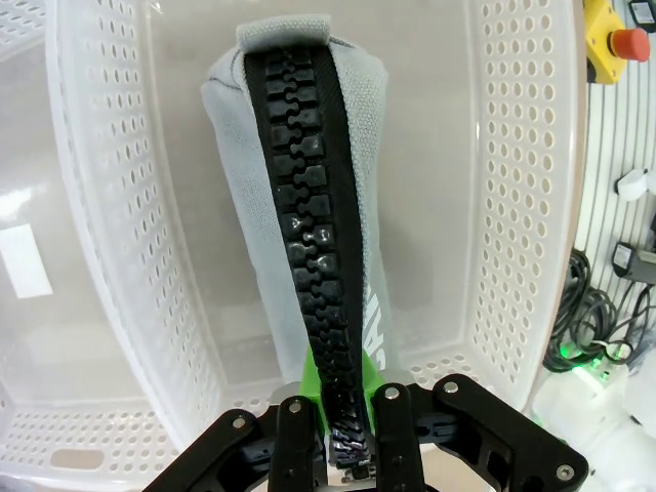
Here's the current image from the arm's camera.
Compute the depth difference, the spot at pixel (194,115) minus the spot at pixel (376,429). I need it in cm. Leave out the unit. 8.9
Compute the depth difference, the spot at pixel (423,103) minus the spot at pixel (516,433). I need it in cm. Leave out the unit. 12.3
Compute the depth difference, the spot at pixel (193,211) minus the spot at pixel (127,120). I need it in cm. Leave out the unit. 5.7
Need depth of the spot at pixel (85,224) from the camera. I need it in cm. Leave out the unit. 11.7
If you measured straight from the spot at pixel (85,224) to the spot at pixel (376,429) with a ruler, what would you get? I need it in cm. Leave out the unit. 12.0
